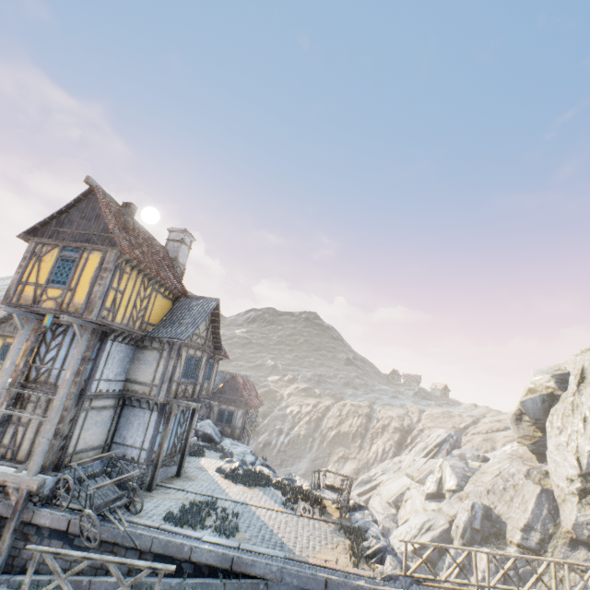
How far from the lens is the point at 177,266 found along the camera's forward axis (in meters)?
19.9

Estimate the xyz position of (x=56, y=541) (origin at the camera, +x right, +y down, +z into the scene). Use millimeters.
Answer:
(-8520, 8817, 10547)

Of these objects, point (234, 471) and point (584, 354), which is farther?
point (584, 354)

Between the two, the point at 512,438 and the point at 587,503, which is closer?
the point at 587,503

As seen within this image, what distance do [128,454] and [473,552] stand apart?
49.3 feet

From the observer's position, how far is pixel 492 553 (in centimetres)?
1039

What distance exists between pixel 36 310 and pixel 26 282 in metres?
1.38

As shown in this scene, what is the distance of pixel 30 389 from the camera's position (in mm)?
12578

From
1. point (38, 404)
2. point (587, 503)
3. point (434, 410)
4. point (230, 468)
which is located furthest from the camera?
point (434, 410)

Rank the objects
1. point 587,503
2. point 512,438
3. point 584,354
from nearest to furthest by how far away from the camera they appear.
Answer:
point 587,503 → point 584,354 → point 512,438

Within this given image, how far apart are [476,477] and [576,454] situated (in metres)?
12.6

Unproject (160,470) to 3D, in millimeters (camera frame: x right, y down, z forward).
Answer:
(-6930, 9074, 15242)

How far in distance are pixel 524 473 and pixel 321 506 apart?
2468 cm

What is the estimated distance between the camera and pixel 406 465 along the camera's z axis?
43.0 meters

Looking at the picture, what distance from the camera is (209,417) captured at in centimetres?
2942

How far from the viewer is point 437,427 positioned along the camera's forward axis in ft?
187

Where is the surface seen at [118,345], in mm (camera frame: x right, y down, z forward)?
(-8504, 2420, 14211)

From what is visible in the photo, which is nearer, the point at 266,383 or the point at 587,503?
the point at 587,503

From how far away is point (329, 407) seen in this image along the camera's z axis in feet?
224

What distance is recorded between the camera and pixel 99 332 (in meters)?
13.1

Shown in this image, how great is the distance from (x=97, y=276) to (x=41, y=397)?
5.88 meters

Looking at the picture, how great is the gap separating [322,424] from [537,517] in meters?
40.4

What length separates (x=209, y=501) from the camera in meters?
13.9
